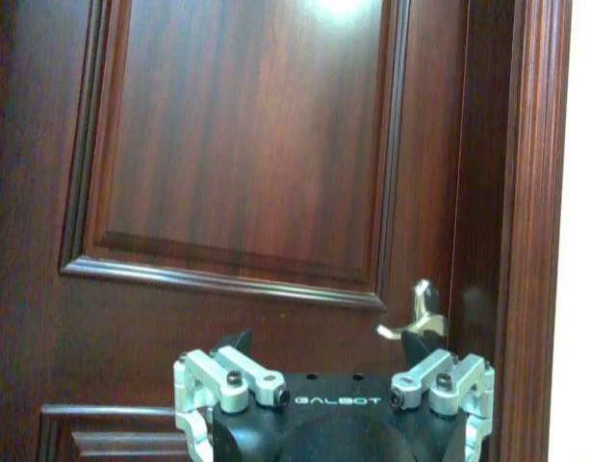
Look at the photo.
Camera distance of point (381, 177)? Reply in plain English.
Point (381, 177) sits 0.496 metres from the camera.
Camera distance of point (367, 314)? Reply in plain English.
Point (367, 314) sits 0.480 metres from the camera.
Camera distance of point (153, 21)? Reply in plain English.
Point (153, 21) sits 0.424 metres from the camera.
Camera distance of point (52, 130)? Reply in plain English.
Point (52, 130) sits 0.390 metres from the camera.
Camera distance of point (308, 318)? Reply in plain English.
Point (308, 318) sits 0.459 metres from the camera.
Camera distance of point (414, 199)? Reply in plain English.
Point (414, 199) sits 0.509 metres from the camera.
